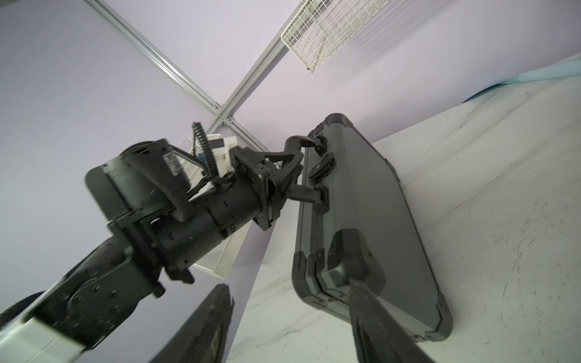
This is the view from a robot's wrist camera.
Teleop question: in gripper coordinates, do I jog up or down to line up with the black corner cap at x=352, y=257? down
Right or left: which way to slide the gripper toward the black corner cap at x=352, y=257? right
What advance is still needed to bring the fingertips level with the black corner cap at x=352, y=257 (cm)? 8.6 centimeters
